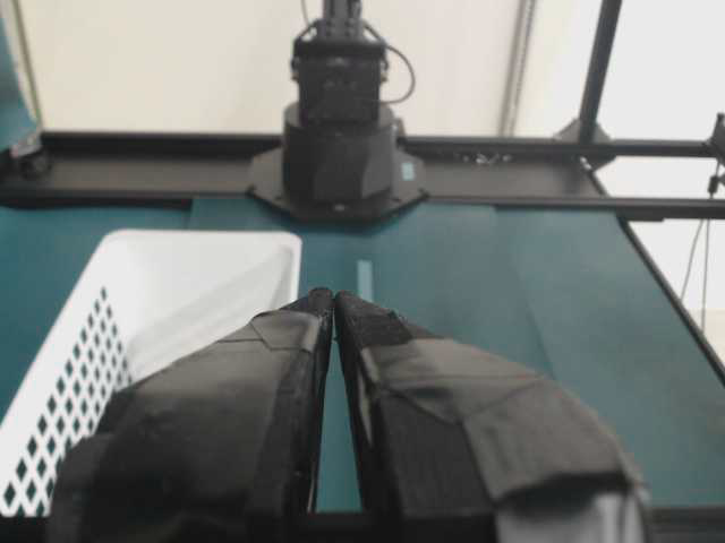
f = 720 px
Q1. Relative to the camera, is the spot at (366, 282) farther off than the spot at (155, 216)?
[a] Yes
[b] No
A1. b

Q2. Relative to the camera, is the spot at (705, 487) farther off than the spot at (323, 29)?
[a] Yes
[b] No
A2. b

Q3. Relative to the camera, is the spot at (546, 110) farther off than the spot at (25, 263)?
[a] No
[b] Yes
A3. b

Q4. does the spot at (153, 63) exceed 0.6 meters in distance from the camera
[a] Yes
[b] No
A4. a

